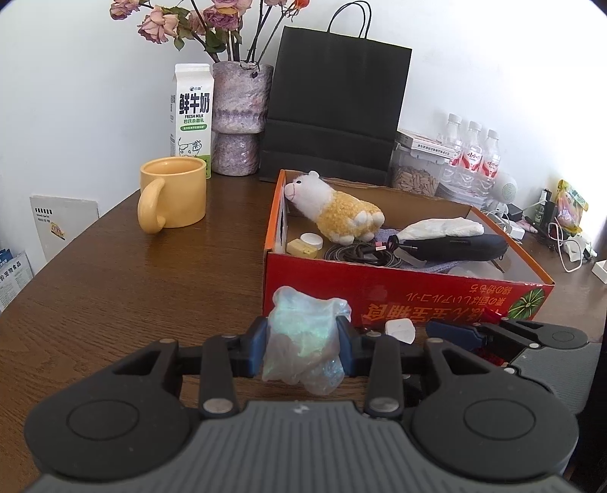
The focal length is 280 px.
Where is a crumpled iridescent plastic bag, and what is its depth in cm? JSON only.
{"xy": [304, 338], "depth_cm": 12.6}
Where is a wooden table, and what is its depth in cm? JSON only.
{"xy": [133, 284], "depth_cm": 24.8}
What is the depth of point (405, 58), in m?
0.41
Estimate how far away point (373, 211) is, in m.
0.36
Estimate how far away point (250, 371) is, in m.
0.09
